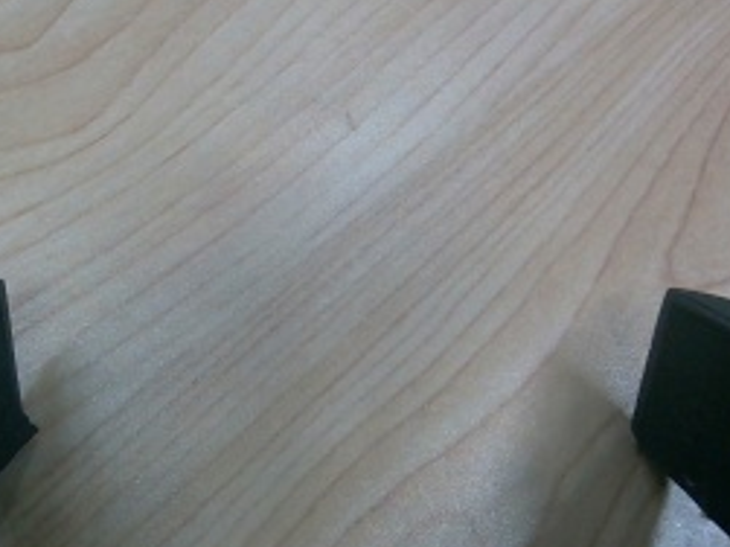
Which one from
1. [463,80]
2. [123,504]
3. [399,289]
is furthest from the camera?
[463,80]

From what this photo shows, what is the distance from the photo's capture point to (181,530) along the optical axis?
8.7cm

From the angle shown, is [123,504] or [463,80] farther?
[463,80]

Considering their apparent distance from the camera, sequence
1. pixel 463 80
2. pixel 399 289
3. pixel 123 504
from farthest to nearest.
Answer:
pixel 463 80 > pixel 399 289 > pixel 123 504

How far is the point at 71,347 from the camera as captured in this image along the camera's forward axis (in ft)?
0.314

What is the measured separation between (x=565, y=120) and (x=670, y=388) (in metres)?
0.062

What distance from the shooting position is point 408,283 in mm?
109

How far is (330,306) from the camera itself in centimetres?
10.5

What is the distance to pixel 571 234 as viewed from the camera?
0.118 metres

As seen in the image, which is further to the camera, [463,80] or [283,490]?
[463,80]

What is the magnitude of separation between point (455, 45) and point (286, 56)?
3.5cm

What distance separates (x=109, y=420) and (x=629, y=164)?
0.103 metres

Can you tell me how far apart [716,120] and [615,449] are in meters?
0.071

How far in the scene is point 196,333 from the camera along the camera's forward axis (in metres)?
0.100

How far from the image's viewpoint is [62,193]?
4.22 inches

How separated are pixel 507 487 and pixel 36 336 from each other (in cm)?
7.7

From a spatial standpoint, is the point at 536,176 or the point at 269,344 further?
the point at 536,176

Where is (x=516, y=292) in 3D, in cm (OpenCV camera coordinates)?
(2.5, 0.3, 11.1)

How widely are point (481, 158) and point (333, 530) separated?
7.1cm

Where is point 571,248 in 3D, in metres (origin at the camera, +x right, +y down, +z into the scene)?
(0.035, -0.004, 0.116)

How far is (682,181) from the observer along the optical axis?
12.6 centimetres

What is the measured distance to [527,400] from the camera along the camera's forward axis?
103mm

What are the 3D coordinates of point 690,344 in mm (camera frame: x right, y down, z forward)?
(38, 9, 82)
